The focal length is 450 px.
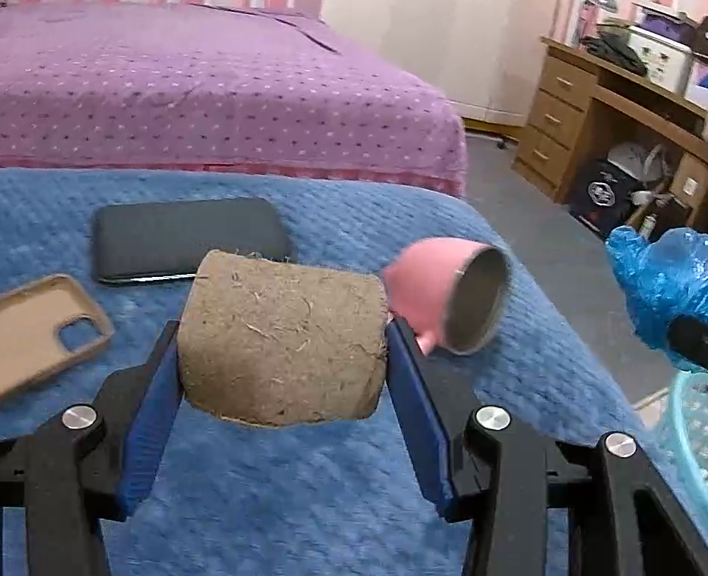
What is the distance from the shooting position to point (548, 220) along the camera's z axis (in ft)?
6.122

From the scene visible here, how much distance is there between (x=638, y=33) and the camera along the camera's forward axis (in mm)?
1672

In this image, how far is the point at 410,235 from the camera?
1.376 ft

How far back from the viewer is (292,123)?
0.915 metres

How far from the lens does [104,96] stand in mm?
744

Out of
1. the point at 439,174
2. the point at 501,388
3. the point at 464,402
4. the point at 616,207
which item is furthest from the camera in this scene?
the point at 616,207

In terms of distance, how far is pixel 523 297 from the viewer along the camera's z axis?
389mm

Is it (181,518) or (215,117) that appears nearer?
(181,518)

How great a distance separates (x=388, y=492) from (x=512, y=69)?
2866 millimetres

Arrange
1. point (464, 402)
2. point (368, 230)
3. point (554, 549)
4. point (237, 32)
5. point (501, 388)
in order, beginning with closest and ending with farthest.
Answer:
point (464, 402), point (554, 549), point (501, 388), point (368, 230), point (237, 32)

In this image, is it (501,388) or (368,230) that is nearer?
(501,388)

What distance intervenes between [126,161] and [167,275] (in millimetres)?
679

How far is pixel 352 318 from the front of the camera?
0.379ft

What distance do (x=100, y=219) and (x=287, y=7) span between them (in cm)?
267.7

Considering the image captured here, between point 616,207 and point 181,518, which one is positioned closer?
point 181,518

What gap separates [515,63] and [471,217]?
2.554 m

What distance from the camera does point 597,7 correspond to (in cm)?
191.6

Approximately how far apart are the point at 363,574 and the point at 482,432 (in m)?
0.158

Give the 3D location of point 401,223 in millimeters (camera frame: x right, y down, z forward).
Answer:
(46, -60, 429)

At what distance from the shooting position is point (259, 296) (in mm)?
112

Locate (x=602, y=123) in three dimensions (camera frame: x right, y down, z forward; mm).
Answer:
(1204, -706, 1819)

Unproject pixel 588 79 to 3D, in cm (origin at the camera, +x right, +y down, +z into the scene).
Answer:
(112.3, -89.1, 174.2)

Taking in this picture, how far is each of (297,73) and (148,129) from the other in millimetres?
361
